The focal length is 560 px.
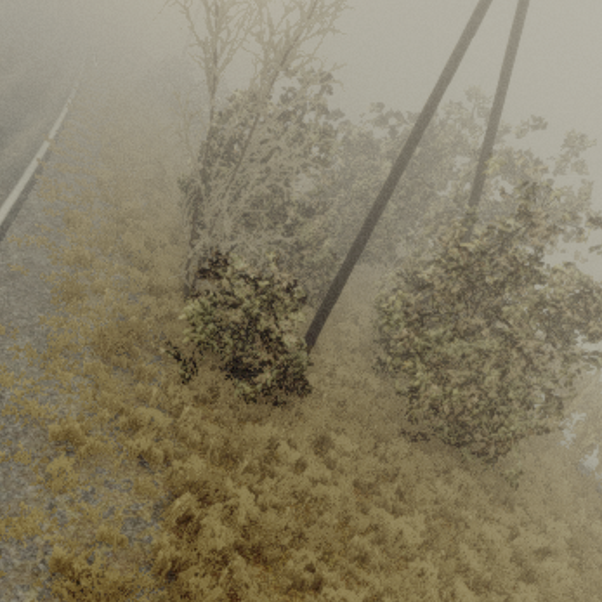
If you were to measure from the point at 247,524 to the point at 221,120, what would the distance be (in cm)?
1067

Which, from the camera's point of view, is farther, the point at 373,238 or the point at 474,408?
the point at 373,238

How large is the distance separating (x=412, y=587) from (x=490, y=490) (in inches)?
162

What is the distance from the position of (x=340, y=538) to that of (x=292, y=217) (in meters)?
8.89

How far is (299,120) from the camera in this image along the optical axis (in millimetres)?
14885

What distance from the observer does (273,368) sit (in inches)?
389

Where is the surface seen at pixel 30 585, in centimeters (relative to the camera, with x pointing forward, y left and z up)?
(602, 278, -297)

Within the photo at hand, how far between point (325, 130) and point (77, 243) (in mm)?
6780

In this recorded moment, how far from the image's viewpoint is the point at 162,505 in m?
7.66

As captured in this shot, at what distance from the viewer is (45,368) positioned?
9.45 m

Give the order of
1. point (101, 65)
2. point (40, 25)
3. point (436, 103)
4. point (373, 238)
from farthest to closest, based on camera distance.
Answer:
point (40, 25) > point (101, 65) > point (373, 238) > point (436, 103)

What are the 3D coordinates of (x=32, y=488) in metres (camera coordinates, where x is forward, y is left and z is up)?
(7.17, 3.27, -2.32)

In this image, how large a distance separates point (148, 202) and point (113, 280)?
7.46 meters

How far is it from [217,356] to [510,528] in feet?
21.6

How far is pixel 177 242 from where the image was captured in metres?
17.4

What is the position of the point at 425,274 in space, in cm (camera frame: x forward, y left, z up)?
(1008, -234, 47)

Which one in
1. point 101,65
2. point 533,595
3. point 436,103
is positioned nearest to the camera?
point 533,595

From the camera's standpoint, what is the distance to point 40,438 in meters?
8.00

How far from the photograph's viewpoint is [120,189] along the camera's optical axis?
59.8ft

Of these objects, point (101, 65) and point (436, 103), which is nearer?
point (436, 103)

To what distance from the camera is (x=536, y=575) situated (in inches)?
348

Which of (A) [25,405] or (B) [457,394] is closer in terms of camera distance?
(A) [25,405]

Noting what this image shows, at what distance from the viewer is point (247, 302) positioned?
31.8ft
